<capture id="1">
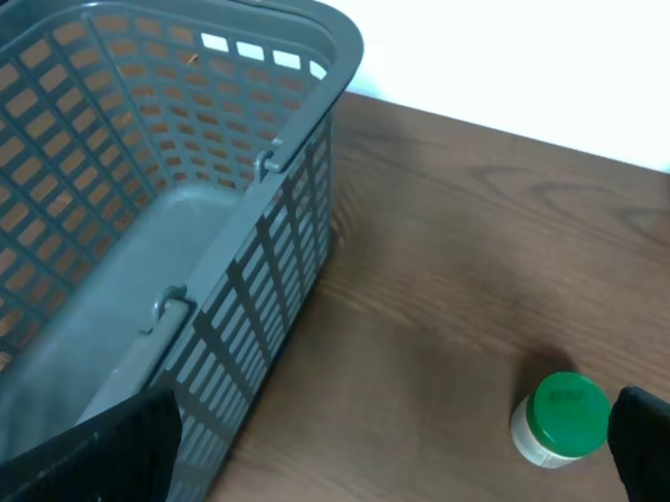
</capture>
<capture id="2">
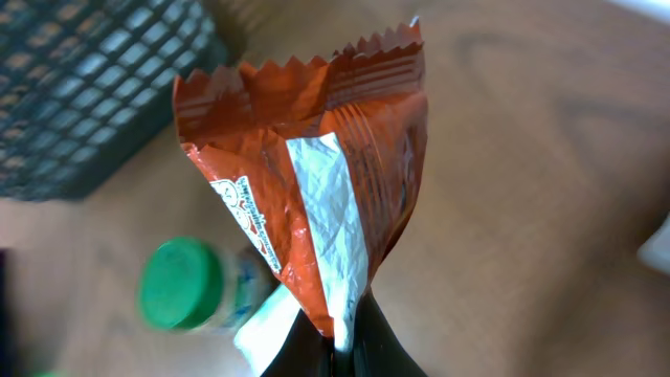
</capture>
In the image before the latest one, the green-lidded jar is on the right.
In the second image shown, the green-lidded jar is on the left.
